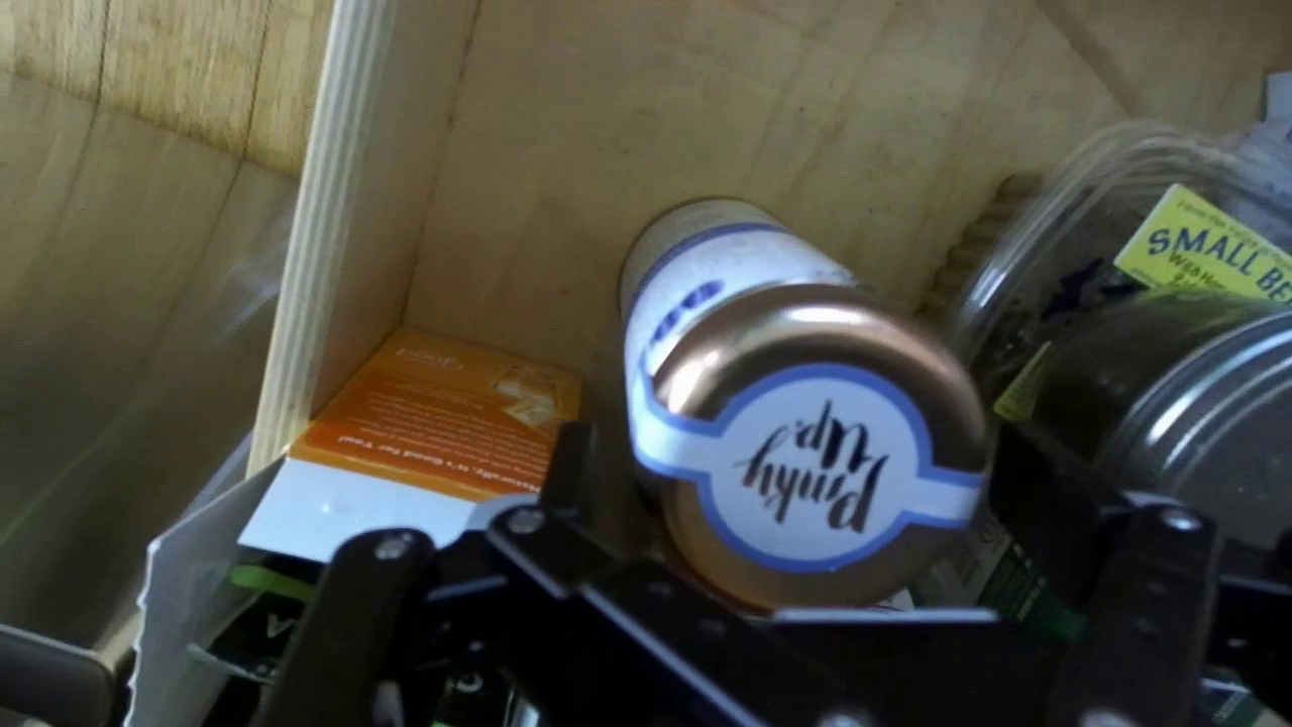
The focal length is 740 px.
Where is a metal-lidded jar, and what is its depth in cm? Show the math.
Pixel: (810, 417)
Endpoints: (677, 551), (868, 292)
Apparent size = √((868 − 677)² + (551 − 292)²) = 322 px
Real size ≈ 5.6 cm
Depth = focal length × real size ÷ apparent size = 740 × 5.6 ÷ 322 = 12.9 cm
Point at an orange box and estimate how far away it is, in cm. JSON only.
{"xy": [428, 442], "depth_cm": 18.9}
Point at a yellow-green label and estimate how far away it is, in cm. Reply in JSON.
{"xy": [1191, 248], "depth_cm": 20.4}
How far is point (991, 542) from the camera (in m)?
0.28
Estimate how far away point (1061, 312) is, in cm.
21.0
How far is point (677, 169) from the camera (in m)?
0.25
